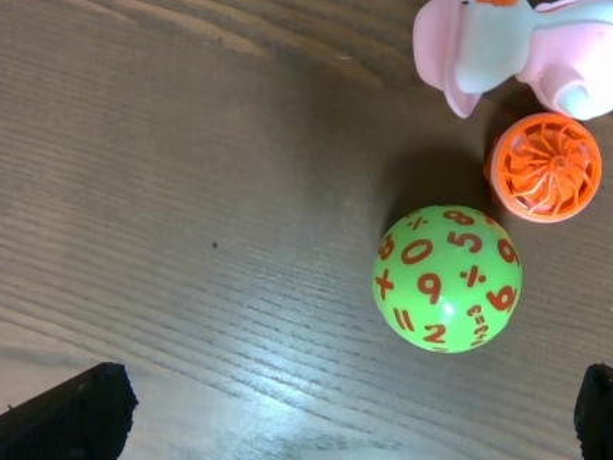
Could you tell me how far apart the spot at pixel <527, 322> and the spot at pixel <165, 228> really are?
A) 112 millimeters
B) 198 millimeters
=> B)
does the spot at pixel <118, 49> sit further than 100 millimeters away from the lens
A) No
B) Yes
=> B)
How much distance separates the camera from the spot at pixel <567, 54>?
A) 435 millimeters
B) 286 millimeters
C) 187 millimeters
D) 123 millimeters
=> C)
